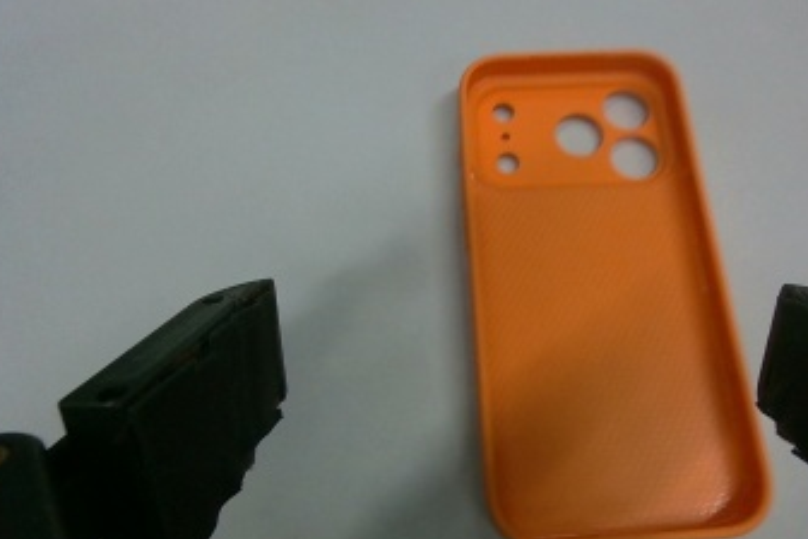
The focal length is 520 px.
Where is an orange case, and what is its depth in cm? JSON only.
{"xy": [621, 439], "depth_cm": 14.6}
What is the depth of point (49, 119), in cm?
17.9
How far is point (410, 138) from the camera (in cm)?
18.0
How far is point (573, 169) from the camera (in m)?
0.174
